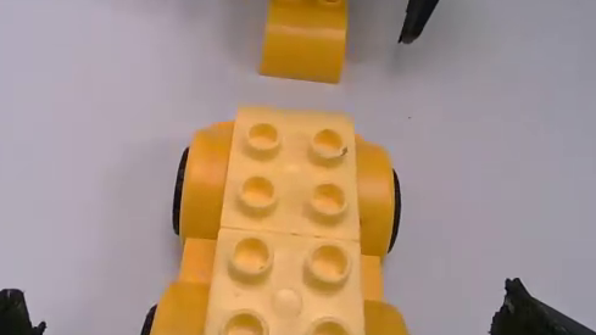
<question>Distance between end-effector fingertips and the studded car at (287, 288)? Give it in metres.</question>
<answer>0.009 m</answer>
